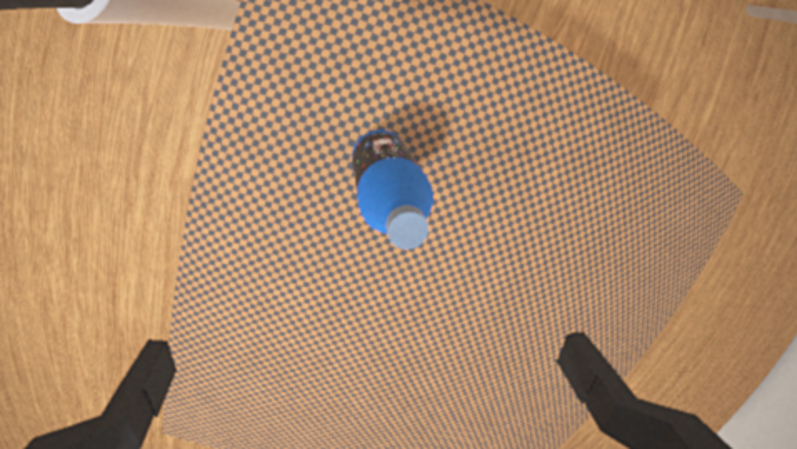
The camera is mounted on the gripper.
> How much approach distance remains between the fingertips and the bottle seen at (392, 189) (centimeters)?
I'd say 22.4 cm.
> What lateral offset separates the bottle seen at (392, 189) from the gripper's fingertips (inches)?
Approximately 1.4 in right.
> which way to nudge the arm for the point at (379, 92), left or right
The answer is right.
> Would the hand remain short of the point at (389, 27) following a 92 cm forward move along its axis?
nope
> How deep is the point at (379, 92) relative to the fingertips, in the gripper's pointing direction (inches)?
Estimated 15.1 in.
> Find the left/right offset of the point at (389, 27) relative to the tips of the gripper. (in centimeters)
Probably 4.9 cm right.
